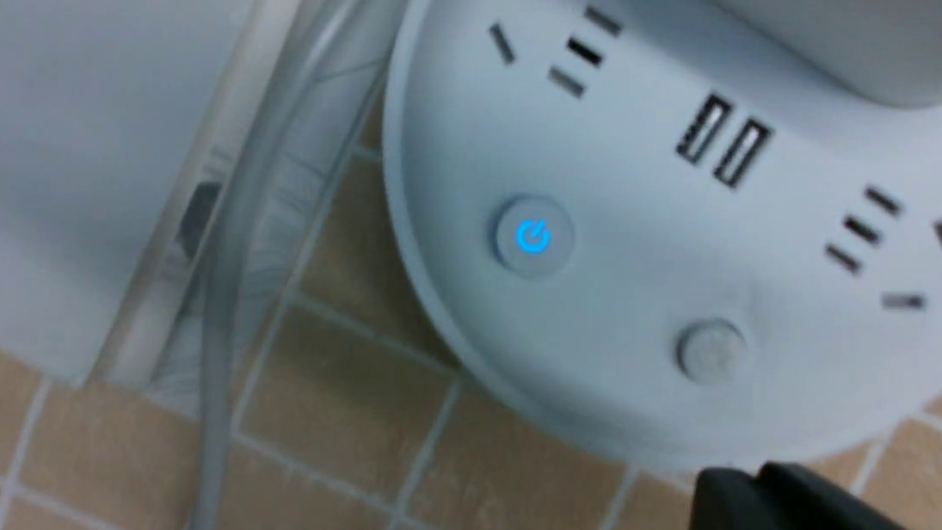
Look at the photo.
**Question:** Set the gripper width for the plain button at (711, 348): how wide is it? Report lengths in millimetres. Reply in plain English.
**Answer:** 13 mm or so.

**Question:** How far would I have to move to get from the blue button at (532, 237) to the plain button at (711, 348) in a straight line? Report lengths in millimetres. Reply in plain English.
**Answer:** Roughly 41 mm in a straight line.

